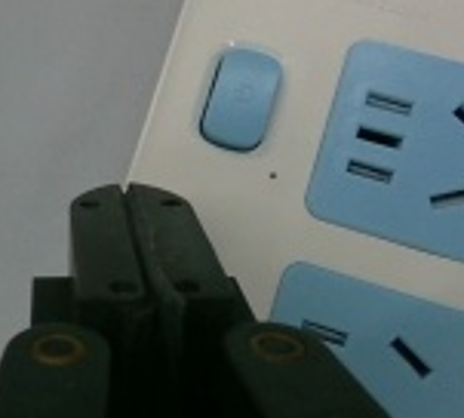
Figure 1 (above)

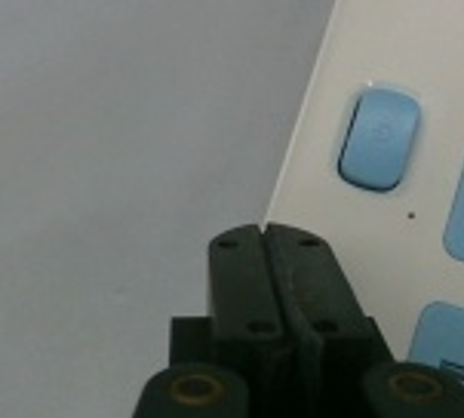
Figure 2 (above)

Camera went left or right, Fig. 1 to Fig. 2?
Left
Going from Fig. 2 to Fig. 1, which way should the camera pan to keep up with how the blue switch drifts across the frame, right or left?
Left
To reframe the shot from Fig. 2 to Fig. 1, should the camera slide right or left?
Right
